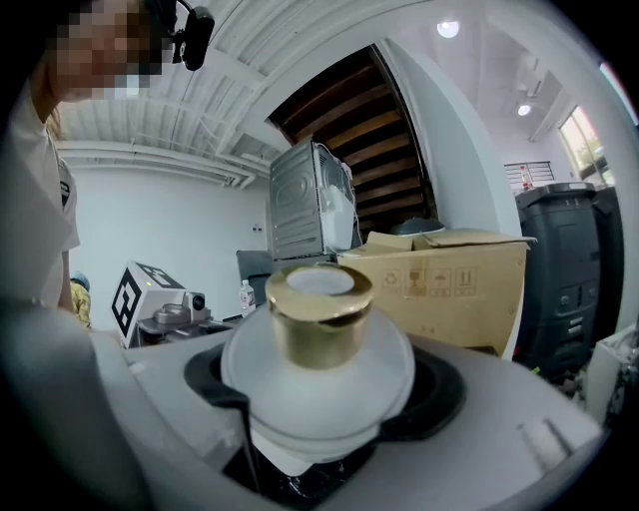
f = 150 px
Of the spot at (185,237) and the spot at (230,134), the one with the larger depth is the spot at (185,237).
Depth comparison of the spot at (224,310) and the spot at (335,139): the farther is the spot at (224,310).
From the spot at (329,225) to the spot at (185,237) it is 6.8 feet.
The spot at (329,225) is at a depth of 3.0 feet.
